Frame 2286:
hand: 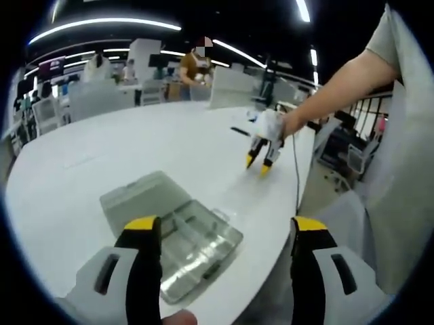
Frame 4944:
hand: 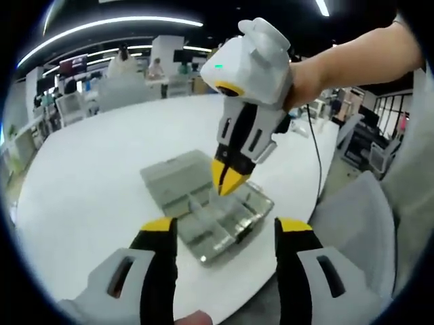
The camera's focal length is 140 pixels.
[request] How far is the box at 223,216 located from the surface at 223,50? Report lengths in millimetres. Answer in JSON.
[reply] {"answer_mm": 261}
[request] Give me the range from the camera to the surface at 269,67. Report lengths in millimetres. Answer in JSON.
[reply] {"answer_mm": 94}
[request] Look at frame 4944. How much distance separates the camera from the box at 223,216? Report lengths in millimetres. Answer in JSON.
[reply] {"answer_mm": 260}
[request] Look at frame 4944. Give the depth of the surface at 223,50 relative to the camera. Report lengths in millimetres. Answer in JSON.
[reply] {"answer_mm": 99}
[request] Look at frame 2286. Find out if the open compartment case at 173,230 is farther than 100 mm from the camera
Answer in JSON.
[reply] {"answer": true}
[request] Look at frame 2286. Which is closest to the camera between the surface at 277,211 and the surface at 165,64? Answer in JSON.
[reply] {"answer": "surface at 277,211"}
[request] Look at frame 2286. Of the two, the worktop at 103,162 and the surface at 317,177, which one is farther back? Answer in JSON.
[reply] {"answer": "surface at 317,177"}
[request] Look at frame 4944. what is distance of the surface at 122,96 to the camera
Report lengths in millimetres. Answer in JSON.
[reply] {"answer_mm": 937}
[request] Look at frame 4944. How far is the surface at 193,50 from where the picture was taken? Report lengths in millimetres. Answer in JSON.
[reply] {"answer_mm": 3301}
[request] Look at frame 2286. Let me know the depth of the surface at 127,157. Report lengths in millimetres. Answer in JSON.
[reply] {"answer_mm": 390}
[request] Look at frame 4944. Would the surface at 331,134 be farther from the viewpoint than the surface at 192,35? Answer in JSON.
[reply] {"answer": false}
